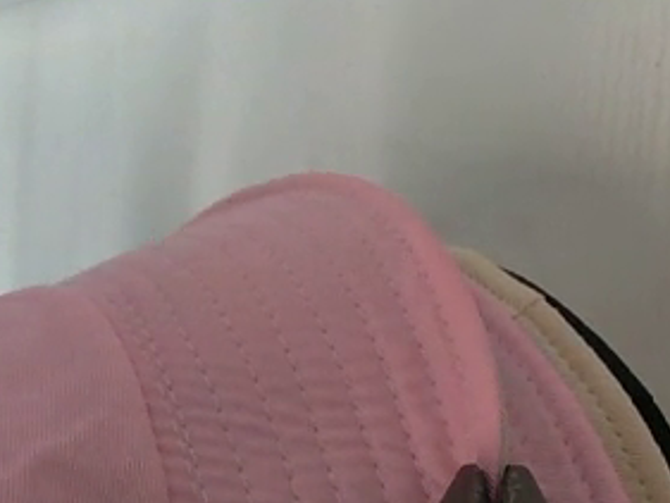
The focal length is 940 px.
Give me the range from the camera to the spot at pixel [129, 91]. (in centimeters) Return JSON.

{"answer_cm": 50.1}

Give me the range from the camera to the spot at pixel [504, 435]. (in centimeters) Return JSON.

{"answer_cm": 14.5}

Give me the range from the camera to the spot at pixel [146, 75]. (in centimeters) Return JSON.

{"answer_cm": 48.9}

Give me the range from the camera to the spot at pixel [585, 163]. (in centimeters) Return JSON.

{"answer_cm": 27.7}

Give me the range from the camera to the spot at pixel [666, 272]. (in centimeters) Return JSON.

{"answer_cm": 25.2}

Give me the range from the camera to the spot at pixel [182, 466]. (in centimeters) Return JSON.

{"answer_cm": 15.9}

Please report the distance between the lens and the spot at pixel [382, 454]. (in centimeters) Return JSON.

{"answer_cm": 15.5}

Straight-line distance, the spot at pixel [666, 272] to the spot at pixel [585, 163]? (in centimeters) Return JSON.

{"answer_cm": 4.5}

